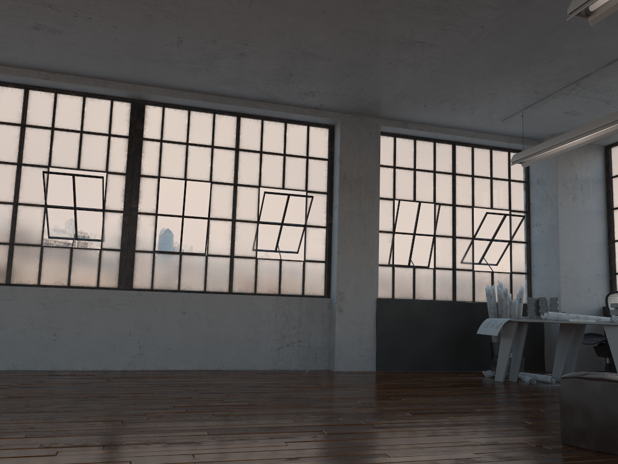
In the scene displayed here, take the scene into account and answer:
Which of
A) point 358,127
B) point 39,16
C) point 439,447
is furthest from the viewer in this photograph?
point 358,127

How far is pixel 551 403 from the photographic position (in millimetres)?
4536

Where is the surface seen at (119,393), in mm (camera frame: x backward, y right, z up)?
(-4383, -1550, -1200)

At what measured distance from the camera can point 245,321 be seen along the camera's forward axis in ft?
21.1

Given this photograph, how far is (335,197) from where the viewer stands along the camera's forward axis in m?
6.86

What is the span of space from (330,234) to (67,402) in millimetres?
3839

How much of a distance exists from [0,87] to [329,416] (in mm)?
5221

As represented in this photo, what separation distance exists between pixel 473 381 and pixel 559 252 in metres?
2.46

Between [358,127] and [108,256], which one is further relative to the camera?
[358,127]

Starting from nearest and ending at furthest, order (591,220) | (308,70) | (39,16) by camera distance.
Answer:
(39,16) → (308,70) → (591,220)

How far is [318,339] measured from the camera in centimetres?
667

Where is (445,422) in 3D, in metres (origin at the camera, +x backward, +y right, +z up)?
(-3.63, 0.92, -1.19)

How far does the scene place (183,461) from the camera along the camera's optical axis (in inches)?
98.2

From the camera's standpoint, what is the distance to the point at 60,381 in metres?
4.96

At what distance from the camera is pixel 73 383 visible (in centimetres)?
487

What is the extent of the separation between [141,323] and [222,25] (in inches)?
131

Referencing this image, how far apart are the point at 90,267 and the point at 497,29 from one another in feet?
16.0

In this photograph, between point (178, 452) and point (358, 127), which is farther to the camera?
point (358, 127)

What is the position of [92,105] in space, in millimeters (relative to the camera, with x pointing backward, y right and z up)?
(-6283, -2548, 1660)

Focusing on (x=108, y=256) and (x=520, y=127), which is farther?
(x=520, y=127)

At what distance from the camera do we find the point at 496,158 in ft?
25.6

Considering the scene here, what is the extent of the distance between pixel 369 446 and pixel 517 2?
3.66 metres

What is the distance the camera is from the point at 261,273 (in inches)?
261
